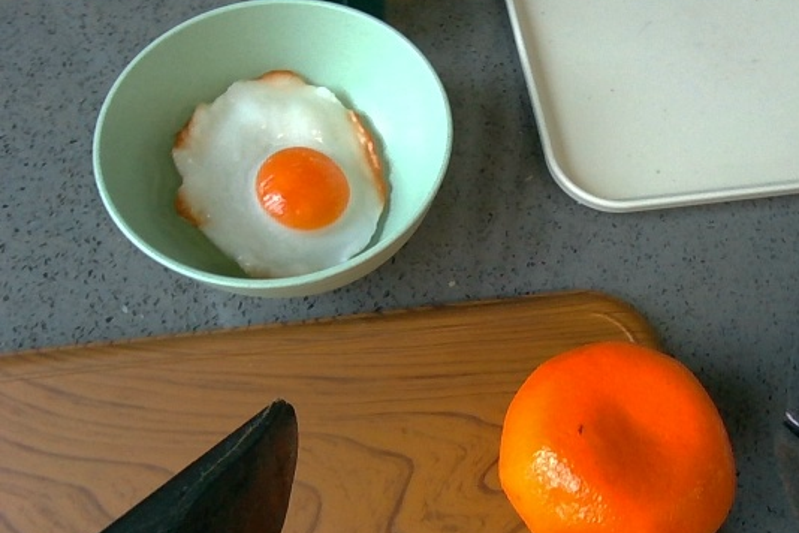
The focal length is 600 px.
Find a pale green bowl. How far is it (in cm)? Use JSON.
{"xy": [403, 95], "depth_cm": 25.5}
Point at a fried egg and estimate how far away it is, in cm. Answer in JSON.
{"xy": [286, 177], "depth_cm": 24.2}
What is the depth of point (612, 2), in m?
0.339
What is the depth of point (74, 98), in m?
0.288
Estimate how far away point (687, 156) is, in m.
0.300
